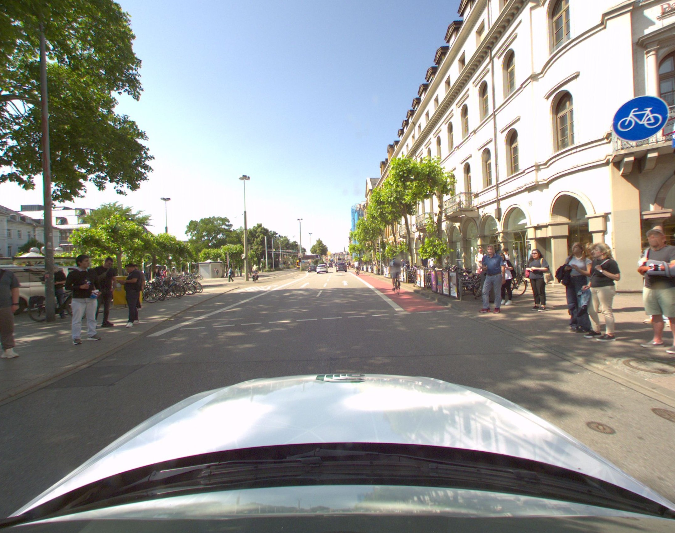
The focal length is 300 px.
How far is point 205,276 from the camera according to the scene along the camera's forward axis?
49893 mm

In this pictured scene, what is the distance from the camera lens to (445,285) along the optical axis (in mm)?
11563

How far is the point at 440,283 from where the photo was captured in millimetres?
12192

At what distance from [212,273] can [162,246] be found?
25.3 metres

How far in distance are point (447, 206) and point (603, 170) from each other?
1042 cm

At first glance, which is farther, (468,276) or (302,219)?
(302,219)

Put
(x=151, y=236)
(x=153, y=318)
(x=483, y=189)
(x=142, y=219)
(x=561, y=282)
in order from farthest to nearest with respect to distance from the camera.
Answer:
(x=142, y=219) > (x=151, y=236) > (x=483, y=189) > (x=153, y=318) > (x=561, y=282)

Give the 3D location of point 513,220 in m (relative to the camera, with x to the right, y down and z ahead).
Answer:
(9.25, -2.41, 15.83)

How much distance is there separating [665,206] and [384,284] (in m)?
12.8

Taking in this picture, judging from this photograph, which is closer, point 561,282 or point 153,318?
point 561,282

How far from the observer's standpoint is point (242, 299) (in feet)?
45.3

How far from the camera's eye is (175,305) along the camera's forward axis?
39.6 ft

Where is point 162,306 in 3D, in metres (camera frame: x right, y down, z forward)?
(-7.00, 1.59, 12.02)

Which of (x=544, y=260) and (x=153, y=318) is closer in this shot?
(x=544, y=260)

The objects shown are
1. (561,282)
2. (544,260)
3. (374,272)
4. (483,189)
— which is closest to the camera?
(561,282)

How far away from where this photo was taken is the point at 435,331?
21.0 feet

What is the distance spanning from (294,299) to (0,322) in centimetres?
864

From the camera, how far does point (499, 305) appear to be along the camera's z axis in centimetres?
840

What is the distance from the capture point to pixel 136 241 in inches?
1015

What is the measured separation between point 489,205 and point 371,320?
43.8 feet

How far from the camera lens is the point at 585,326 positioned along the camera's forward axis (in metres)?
5.86

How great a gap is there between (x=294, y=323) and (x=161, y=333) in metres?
3.01

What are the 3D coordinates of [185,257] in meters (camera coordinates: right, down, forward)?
(-14.13, -0.77, 27.81)
